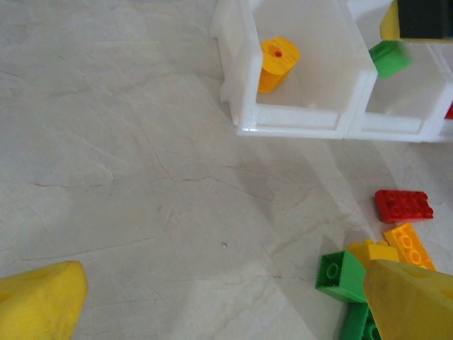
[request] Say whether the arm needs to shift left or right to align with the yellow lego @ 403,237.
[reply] Right.
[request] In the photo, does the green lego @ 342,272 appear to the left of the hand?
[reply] No.
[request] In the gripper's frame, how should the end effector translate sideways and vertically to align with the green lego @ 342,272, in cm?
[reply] Right: 9.4 centimetres, down: 9.5 centimetres.
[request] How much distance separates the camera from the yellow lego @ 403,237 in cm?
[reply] 28.4 centimetres.
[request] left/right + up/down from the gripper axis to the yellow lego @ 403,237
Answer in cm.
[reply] Right: 18.7 centimetres, down: 11.4 centimetres.
